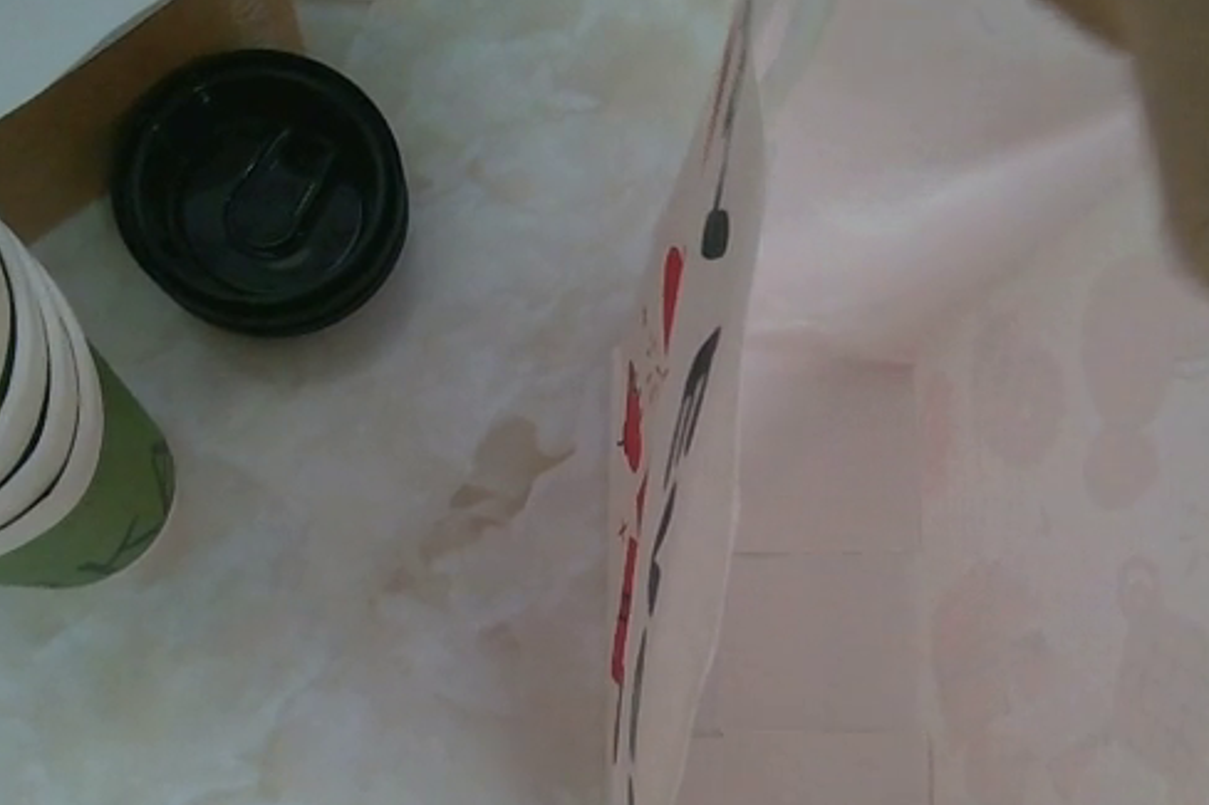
the takeout coffee how wide
It's about 93 mm across.
At what distance from the camera does the takeout coffee appear?
It's roughly 323 mm from the lens.
Find the distance between the takeout coffee at (263, 191) and the pale marbled tabletop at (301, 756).
Looks like 187 mm.
